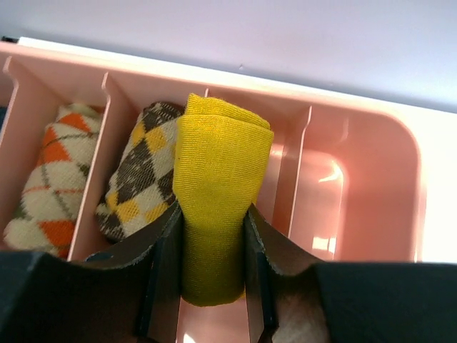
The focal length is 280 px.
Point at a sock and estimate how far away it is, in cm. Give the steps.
Position in the image: (224, 142)
Endpoints: (191, 303), (230, 104)
Span in the image = √((230 - 191)² + (303 - 104)²) = 203 px
Physical span ≈ 8.6 cm
Distance = focal length · physical span / span in the image = 280 · 8.6 / 203 = 11.9 cm
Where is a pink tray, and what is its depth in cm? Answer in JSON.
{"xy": [341, 191], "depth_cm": 22.2}
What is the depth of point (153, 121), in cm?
16.9
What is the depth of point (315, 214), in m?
0.220
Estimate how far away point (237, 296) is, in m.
0.124
